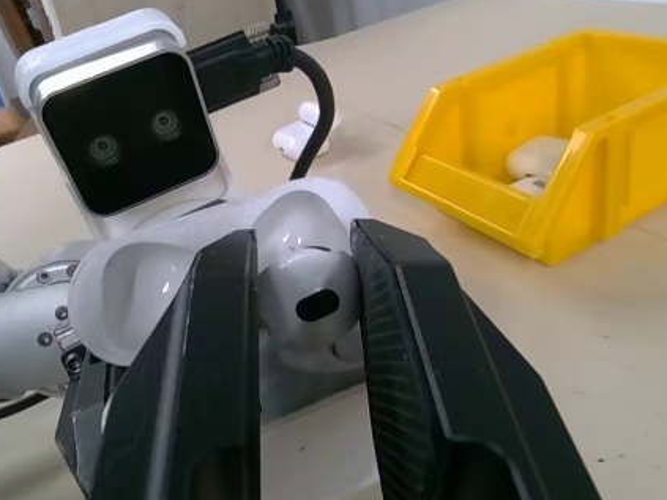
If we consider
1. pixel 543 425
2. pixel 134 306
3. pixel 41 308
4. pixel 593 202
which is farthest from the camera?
pixel 593 202

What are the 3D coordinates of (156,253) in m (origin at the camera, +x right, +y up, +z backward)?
(-0.036, -0.001, -0.124)

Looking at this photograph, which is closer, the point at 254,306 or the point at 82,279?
the point at 254,306

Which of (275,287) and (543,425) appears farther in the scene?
(275,287)

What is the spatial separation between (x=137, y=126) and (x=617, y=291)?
0.253 m

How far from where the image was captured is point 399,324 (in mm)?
72

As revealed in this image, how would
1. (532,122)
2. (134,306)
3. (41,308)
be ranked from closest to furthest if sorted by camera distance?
(134,306) < (41,308) < (532,122)

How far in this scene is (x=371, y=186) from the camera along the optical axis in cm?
45.2

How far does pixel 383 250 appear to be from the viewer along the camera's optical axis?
84 mm

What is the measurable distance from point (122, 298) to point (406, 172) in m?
0.300

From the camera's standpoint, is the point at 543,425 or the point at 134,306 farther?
the point at 134,306

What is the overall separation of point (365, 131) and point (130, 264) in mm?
446

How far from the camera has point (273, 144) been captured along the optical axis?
0.544 metres

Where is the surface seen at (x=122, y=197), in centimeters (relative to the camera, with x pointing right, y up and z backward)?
(-5.8, 1.4, -16.8)

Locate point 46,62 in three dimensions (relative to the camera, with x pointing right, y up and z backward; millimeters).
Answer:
(-74, 48, -152)

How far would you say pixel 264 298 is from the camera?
0.306 feet

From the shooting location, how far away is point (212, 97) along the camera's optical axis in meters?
0.175

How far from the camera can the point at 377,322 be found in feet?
0.268

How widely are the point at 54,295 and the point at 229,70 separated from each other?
114 mm

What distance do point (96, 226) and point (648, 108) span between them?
283 millimetres

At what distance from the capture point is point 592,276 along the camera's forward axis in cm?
33.2

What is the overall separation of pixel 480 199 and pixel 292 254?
28.2cm

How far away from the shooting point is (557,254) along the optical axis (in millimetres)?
341
